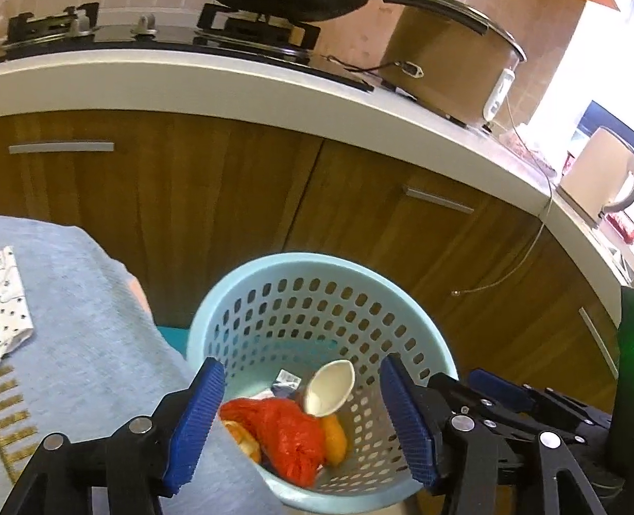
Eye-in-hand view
(1) Which is further off, the light blue perforated basket at (319,264) or the red plastic bag at (288,432)?
Solution: The light blue perforated basket is the farther one.
(2) How far away from the viewer does the counter at (201,82) sit?
Solution: 0.250 m or so.
(3) Which is nearer in depth, the orange peel at (336,440) or the blue patterned cloth at (46,355)?
Solution: Pretty sure it's the blue patterned cloth.
(4) Nearer to camera: the spot at (252,435), or the spot at (99,158)?
Solution: Closer: the spot at (99,158)
(5) Work out how far the spot at (252,435) is from the red plastic bag at (288,432).
Solution: Just about 0.052 m.
(6) Range to the spot at (185,159)?
Solution: Roughly 0.317 m.
(7) Figure out whether the spot at (198,469) or the spot at (467,60) is nearer the camera.
Solution: The spot at (198,469), by the look of it.
(8) What depth would a depth sensor at the camera report for the spot at (294,423)?
Solution: About 0.314 m from the camera.
